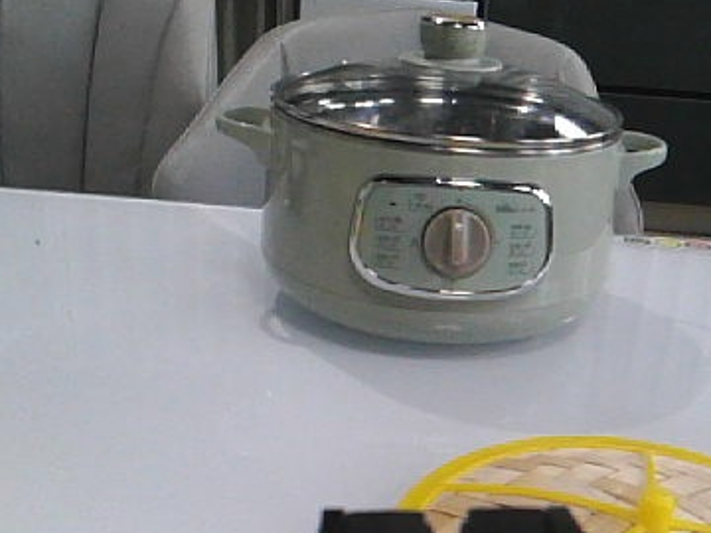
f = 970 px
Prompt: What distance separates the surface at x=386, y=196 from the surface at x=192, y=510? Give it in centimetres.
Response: Around 21.4 centimetres.

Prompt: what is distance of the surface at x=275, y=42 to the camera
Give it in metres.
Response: That's 1.048 metres.

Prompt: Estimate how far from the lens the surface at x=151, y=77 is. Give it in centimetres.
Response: The depth is 149.1 centimetres.

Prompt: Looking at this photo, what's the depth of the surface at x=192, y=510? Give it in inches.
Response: Around 17.8 inches.

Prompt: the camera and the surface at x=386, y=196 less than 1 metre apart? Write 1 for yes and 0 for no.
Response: 1

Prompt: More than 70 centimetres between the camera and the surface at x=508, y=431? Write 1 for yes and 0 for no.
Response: 0

